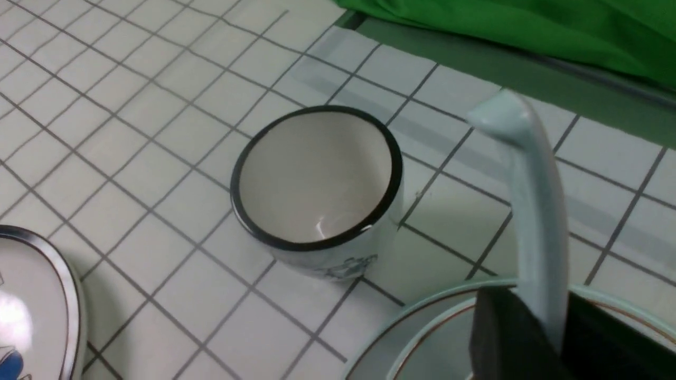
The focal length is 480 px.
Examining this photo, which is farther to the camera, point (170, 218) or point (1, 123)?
point (1, 123)

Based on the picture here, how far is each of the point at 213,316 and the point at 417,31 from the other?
243 millimetres

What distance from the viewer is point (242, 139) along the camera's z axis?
0.336 meters

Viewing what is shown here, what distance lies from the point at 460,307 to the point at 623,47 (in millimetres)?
197

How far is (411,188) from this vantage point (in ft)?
0.939

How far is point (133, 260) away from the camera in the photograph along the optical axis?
302 mm

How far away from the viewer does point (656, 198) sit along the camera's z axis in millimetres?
248

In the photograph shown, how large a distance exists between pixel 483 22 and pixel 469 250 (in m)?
0.168

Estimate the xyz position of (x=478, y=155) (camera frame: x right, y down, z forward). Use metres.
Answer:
(0.078, -0.026, 0.286)

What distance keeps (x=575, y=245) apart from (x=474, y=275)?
54 millimetres

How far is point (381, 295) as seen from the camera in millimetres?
254

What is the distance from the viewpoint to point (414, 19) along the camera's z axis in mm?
352

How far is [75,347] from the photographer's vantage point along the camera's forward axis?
265mm

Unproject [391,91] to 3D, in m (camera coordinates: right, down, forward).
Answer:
(0.030, -0.074, 0.328)

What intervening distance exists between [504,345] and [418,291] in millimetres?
170

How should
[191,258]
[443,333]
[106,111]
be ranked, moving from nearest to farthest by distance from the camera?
[443,333]
[191,258]
[106,111]

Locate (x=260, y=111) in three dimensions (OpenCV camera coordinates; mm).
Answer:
(-64, -63, 346)

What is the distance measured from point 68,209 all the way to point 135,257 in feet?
0.251

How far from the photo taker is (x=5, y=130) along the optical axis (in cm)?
40.0

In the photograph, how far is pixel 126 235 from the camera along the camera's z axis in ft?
1.029

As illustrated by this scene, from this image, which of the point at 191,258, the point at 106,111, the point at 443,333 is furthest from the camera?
the point at 106,111

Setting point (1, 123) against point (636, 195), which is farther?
point (1, 123)
